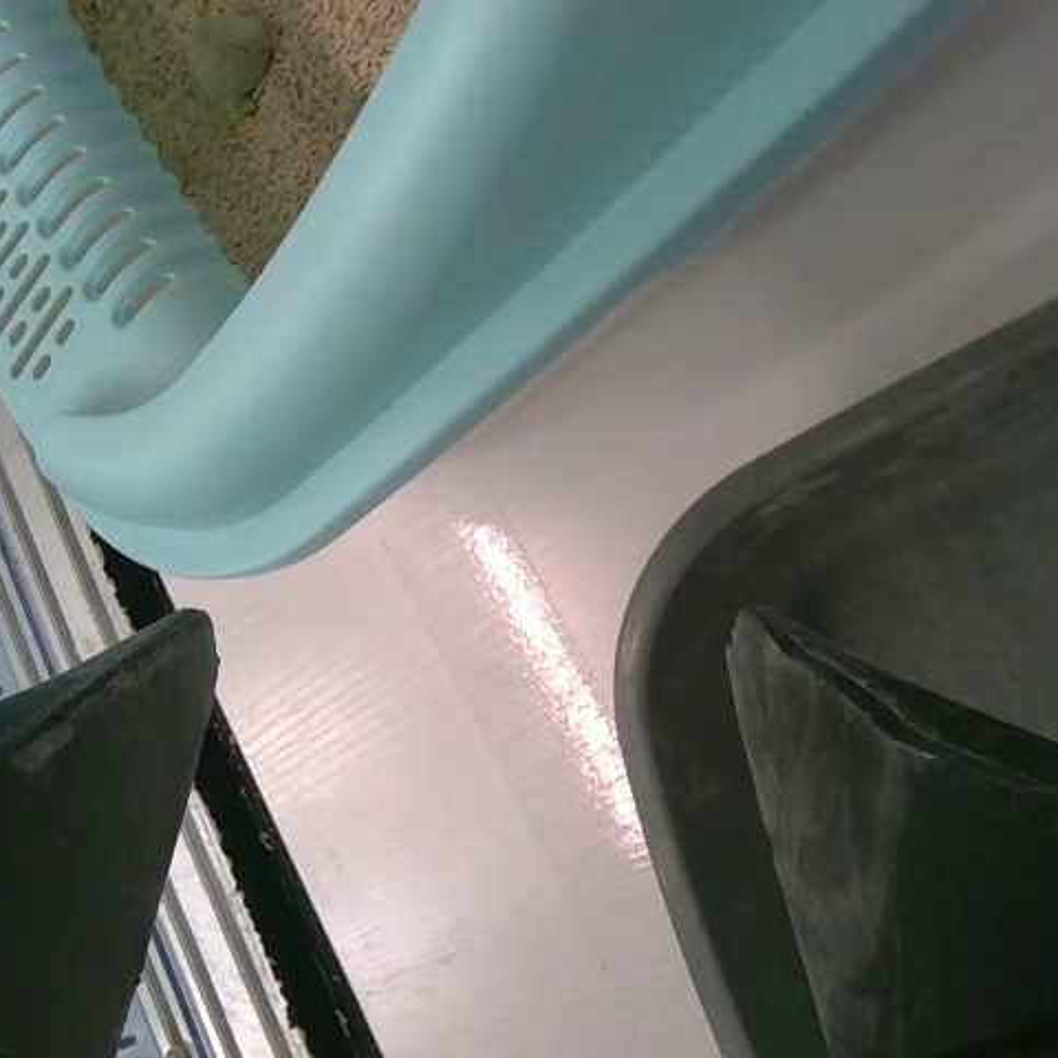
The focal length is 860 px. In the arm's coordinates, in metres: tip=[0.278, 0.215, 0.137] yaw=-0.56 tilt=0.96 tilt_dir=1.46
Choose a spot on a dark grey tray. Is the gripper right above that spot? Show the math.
Dark grey tray: at (970, 530)
Where the gripper would land: (689, 563)
Offset right in the picture: about 0.073 m
Offset up in the picture: about 0.013 m
Picture right, in the arm's axes = (cos(yaw), sin(yaw)) = (cos(-0.56), sin(-0.56)) = (0.847, -0.531)
Picture up, in the arm's axes = (-sin(yaw), cos(yaw)) = (0.531, 0.847)
Move = offset right * picture right + offset up * picture up = 0.073 * (0.847, -0.531) + 0.013 * (0.531, 0.847) = (0.069, -0.028) m
New position = tip + move = (0.278, 0.215) + (0.069, -0.028) = (0.347, 0.187) m
Length of the move = sqrt(0.069^2 + (-0.028)^2) = 0.074 m
Lined up (within 0.02 m)? 0.074 >= 0.02, so no
